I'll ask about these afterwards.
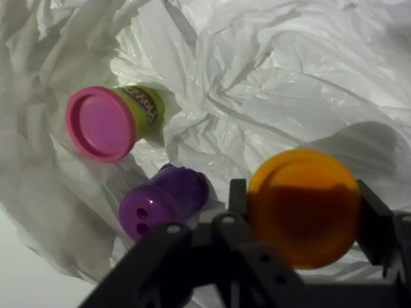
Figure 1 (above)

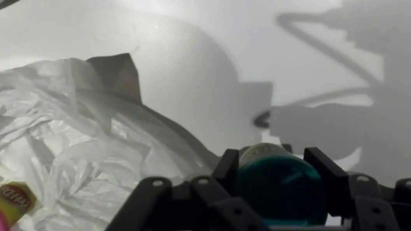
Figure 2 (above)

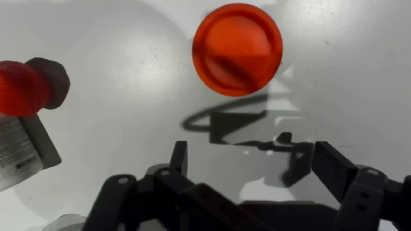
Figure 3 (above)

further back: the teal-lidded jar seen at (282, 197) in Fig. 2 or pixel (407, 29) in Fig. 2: pixel (407, 29) in Fig. 2
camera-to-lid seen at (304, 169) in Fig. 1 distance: 15.0 cm
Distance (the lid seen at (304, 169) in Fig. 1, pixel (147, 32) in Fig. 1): 15.2 cm
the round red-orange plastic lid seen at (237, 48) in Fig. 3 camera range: 13.5 cm
